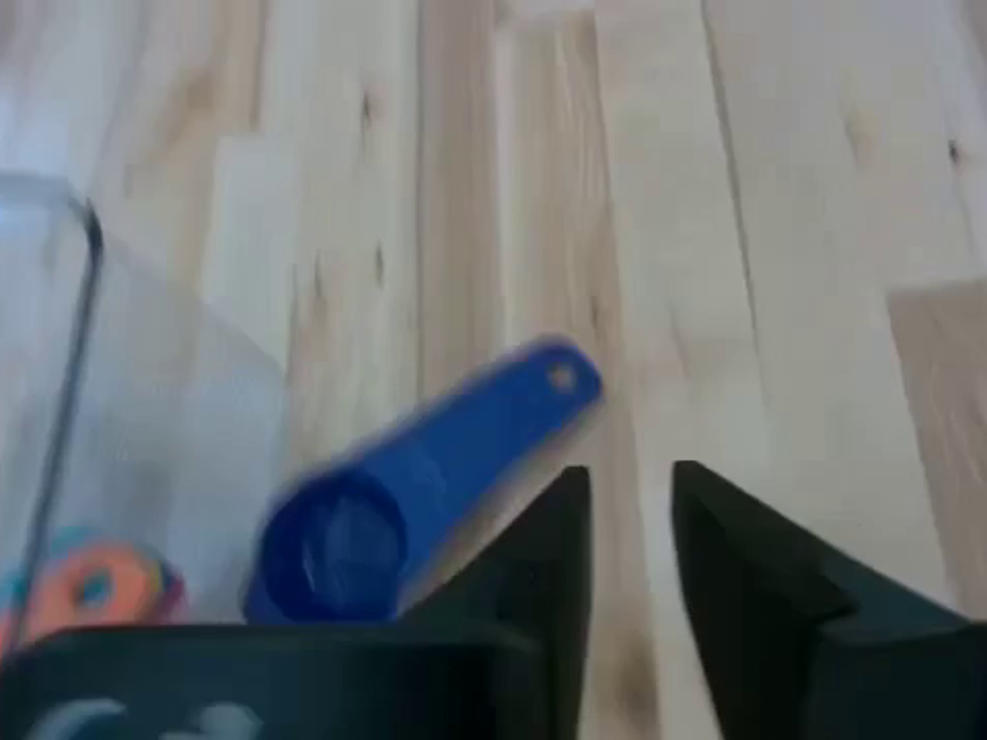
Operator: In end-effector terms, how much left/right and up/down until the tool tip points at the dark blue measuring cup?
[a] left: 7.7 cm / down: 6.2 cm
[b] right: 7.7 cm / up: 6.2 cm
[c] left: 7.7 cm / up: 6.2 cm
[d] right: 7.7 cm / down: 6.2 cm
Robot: a
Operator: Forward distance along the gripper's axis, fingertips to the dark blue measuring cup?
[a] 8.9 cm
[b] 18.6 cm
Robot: a
